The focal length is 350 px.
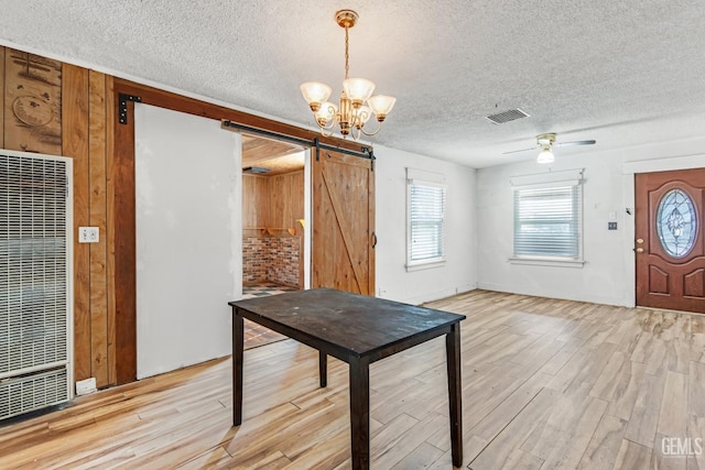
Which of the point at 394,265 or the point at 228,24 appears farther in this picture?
the point at 394,265

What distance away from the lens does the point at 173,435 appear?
6.84 feet

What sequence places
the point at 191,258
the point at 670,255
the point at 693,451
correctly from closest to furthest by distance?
1. the point at 693,451
2. the point at 191,258
3. the point at 670,255

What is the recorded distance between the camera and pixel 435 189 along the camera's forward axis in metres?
6.06

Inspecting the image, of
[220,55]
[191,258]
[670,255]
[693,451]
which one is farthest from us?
[670,255]

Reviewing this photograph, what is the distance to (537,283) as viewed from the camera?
6.20 meters

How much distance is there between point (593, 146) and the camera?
5.23 meters

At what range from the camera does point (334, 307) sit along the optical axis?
6.95 feet

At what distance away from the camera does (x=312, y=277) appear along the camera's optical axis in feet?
13.3

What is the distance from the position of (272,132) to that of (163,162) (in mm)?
1179

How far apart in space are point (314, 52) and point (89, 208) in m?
2.00

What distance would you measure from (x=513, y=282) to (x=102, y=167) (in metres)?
6.38

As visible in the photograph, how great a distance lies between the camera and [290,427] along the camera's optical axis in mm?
2160

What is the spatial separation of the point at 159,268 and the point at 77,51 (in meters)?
1.65

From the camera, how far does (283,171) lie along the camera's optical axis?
7184 mm

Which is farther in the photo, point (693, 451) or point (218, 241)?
point (218, 241)

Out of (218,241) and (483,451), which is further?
(218,241)

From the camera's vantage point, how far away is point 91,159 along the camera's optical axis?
2.59m

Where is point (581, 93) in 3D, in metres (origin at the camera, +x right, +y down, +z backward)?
(2.04, -1.27, -3.11)

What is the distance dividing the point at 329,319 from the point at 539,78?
257cm

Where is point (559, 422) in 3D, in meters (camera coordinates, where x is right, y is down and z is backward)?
(1.31, 1.19, -2.20)

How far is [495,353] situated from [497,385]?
29.2 inches

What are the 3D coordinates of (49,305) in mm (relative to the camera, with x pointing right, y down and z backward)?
(-1952, 453, -2236)
